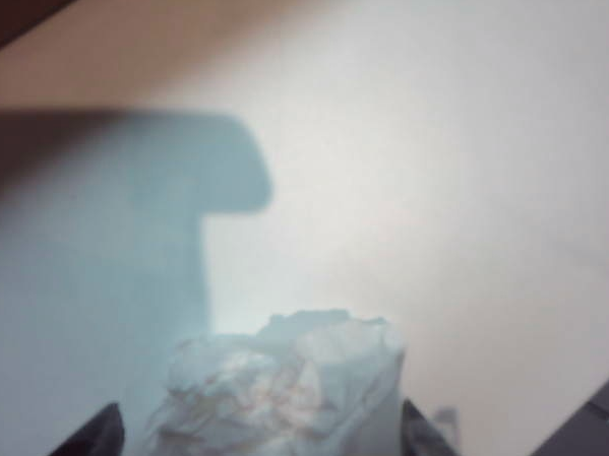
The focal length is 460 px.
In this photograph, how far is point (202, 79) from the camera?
0.424ft

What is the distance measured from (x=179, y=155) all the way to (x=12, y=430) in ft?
0.308

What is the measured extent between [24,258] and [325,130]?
9.2cm

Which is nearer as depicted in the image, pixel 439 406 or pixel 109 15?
pixel 109 15

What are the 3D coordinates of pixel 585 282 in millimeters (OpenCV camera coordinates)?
(89, 18, 147)

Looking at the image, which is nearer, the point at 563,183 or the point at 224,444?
the point at 224,444

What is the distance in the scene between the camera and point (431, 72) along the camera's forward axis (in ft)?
0.445

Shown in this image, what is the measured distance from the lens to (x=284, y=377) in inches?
4.81

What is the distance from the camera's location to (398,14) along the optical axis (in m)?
0.133

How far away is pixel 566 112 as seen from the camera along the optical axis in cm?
14.1

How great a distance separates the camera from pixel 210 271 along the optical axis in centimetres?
13.5

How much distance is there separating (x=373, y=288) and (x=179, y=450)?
71mm

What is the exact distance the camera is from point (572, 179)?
0.471 feet

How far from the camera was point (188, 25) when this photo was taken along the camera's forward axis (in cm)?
12.7

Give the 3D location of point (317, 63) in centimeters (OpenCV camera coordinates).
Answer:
(0.4, -4.7, 13.2)

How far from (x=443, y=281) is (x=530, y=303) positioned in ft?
0.097

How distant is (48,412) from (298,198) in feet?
0.316

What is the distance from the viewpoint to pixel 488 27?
13.6 centimetres

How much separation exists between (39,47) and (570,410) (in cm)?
19.4

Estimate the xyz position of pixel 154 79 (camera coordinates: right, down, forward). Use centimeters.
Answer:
(-4.1, -4.1, 12.8)
